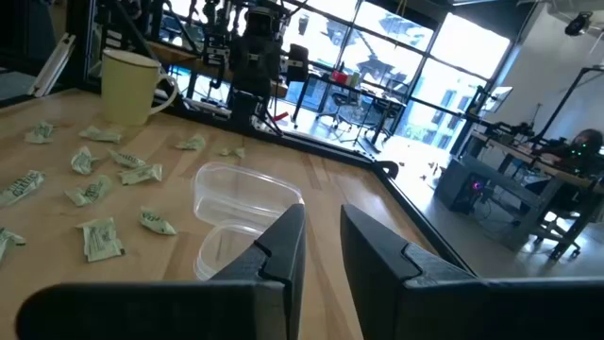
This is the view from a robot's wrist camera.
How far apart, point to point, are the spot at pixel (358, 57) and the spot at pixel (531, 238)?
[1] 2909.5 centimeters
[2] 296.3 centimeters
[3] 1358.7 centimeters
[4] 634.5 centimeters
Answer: 2
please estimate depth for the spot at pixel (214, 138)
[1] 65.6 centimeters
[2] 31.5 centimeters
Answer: 1
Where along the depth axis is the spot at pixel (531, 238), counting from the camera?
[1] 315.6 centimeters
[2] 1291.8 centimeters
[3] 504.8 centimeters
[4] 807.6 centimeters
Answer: 1
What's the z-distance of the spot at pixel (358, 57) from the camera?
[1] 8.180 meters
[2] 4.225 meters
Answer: 2
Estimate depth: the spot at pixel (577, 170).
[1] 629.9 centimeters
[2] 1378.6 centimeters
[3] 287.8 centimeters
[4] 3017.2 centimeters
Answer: 3
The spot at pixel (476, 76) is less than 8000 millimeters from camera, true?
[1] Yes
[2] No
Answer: 1
